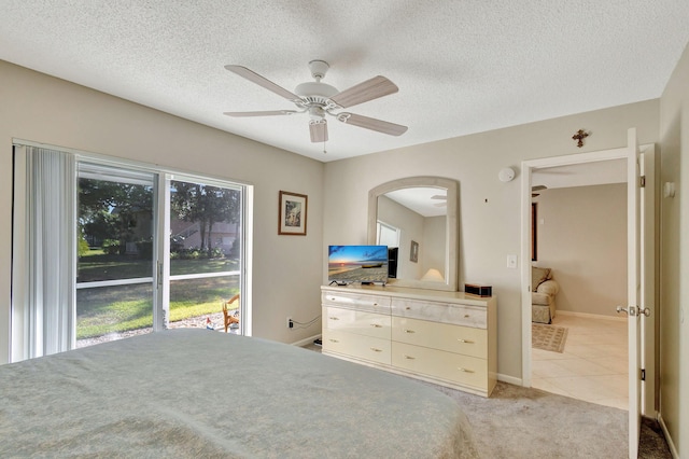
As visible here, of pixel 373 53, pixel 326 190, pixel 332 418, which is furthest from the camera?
pixel 326 190

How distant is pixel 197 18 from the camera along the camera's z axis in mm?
1646

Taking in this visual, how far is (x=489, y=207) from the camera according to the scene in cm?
329

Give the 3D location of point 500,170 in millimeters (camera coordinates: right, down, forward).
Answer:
(1536, -580, 3219)

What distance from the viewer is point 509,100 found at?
101 inches

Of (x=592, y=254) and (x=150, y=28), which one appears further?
(x=592, y=254)

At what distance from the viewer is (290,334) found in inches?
161

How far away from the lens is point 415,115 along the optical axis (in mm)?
2881

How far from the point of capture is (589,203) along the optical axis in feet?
19.3

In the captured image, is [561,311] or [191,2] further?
[561,311]

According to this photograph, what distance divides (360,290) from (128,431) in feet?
8.79

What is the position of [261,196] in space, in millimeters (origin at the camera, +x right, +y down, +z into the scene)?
(-966, -380, 3771)

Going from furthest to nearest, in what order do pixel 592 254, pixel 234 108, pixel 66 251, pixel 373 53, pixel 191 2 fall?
pixel 592 254 > pixel 234 108 > pixel 66 251 > pixel 373 53 > pixel 191 2

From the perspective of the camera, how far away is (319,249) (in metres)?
4.57

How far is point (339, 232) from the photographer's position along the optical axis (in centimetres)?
443

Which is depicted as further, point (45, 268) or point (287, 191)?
point (287, 191)

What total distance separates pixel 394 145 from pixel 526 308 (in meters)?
2.20

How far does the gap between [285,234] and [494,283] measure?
7.95ft

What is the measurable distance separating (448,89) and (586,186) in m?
5.09

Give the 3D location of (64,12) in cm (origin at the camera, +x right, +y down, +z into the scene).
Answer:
(-138, -107, 160)

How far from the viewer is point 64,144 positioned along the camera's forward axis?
231cm

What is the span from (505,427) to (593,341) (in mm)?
3053

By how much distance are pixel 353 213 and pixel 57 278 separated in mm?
2992
